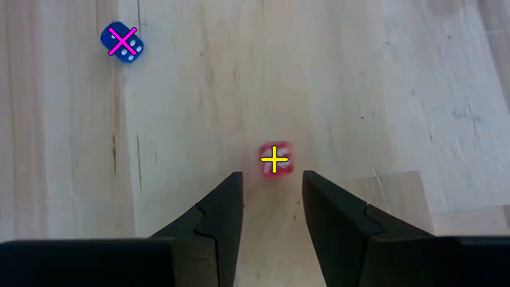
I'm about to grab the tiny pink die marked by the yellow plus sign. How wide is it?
About 0.6 inches
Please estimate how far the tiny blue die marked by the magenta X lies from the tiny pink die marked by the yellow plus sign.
About 3.6 inches
